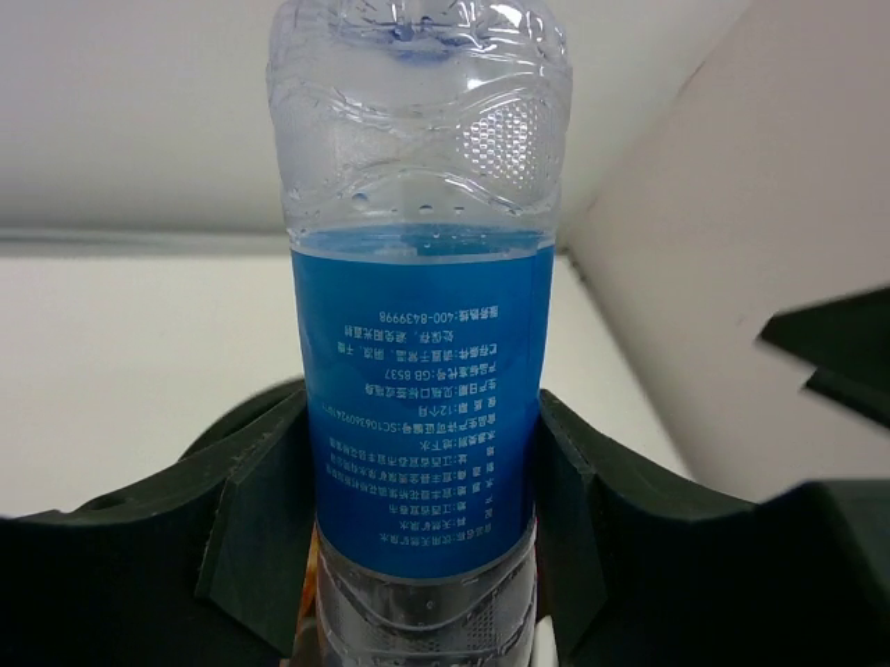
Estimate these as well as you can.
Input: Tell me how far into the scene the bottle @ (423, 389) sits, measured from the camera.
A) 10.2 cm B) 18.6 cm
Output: A
